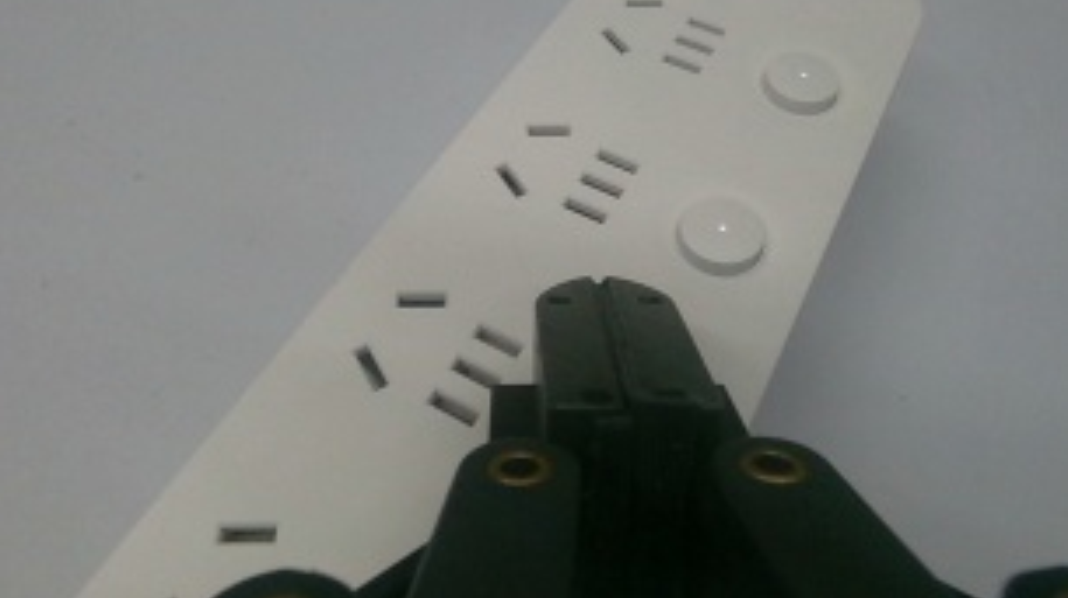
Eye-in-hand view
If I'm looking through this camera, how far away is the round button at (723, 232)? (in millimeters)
The round button at (723, 232) sits about 126 millimeters away.

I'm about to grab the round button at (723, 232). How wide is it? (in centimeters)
I'd say 1.3 centimeters.

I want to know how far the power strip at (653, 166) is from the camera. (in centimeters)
It's roughly 13.7 centimeters from the lens.

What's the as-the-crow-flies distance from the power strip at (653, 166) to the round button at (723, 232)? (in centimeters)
Roughly 1.9 centimeters in a straight line.

